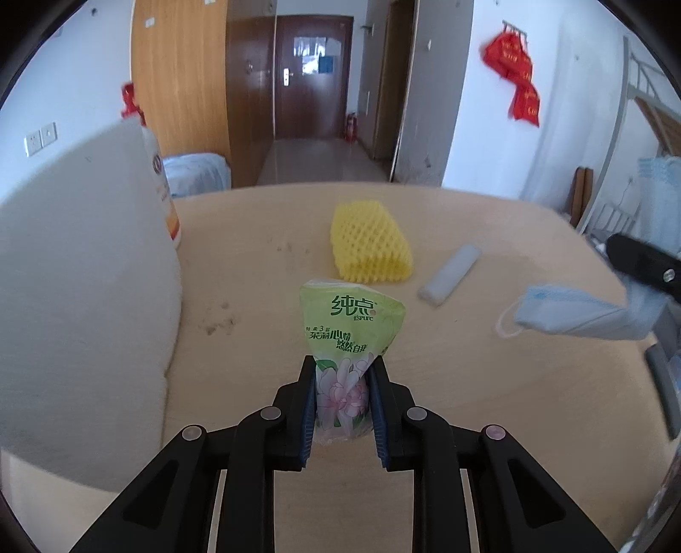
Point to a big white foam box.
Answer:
(85, 297)

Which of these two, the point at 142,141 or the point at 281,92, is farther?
the point at 281,92

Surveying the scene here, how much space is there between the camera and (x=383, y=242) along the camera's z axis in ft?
0.764

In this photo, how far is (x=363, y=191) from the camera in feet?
1.202

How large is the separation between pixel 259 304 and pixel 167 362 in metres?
0.089

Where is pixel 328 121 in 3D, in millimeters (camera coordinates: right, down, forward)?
(-195, -2511, 3157)

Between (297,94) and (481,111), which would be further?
(297,94)

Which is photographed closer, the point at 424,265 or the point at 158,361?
the point at 158,361

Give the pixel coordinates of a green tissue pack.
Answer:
(349, 340)

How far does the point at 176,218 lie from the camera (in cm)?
25.3

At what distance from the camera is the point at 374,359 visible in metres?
0.111

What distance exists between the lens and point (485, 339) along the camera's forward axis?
0.195m

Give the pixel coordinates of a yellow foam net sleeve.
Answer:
[370, 242]

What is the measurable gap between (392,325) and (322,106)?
392.2 cm

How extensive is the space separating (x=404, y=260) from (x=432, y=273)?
0.043 m

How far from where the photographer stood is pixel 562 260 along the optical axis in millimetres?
300

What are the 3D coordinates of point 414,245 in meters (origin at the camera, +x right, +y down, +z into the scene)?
(0.080, -0.056, 0.278)

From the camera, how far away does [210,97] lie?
3.114 ft

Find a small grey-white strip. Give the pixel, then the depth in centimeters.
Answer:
(448, 274), 24.1 centimeters

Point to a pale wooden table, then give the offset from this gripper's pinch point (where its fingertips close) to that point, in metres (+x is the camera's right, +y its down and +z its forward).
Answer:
(489,383), offset (0.111, 0.031, 0.037)

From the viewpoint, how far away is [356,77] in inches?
105.39

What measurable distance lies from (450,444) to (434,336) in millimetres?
140
